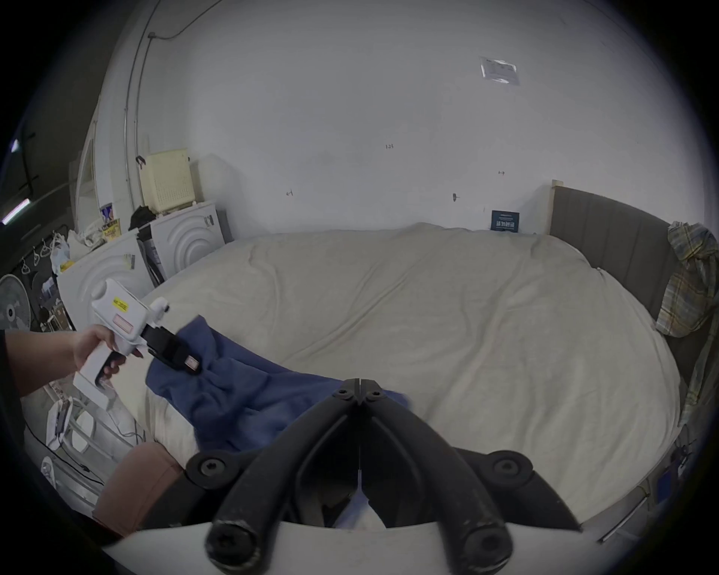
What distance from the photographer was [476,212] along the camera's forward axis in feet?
3.316

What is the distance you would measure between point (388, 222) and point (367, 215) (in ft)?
0.420

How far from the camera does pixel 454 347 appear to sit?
353 millimetres

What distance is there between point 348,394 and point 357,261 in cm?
64.4

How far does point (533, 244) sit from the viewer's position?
2.362 ft

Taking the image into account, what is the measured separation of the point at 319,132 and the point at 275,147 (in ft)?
1.030

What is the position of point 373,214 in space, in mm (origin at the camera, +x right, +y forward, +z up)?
(81, 1166, 417)

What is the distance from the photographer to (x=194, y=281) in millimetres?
738

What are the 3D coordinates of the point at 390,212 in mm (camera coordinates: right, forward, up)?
(176, 1137, 422)

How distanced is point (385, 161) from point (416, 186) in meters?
0.215

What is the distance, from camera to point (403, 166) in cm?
99.7

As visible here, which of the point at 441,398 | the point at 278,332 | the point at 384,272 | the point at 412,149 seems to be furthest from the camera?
the point at 412,149

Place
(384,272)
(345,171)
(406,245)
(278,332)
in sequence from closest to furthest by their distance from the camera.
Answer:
(278,332)
(384,272)
(406,245)
(345,171)

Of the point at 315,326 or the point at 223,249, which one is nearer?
the point at 315,326

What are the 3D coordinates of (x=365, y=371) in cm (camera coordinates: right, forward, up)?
(1.0, 33.4, -13.9)

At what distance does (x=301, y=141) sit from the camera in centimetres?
103.7

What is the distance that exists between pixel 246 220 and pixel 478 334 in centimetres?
160.3

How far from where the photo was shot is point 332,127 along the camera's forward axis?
966mm

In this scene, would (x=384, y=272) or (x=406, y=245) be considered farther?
(x=406, y=245)

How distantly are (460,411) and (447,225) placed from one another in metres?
1.054

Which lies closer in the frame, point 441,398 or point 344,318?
point 441,398

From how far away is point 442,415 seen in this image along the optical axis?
0.246 m

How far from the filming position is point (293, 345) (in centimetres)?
39.7
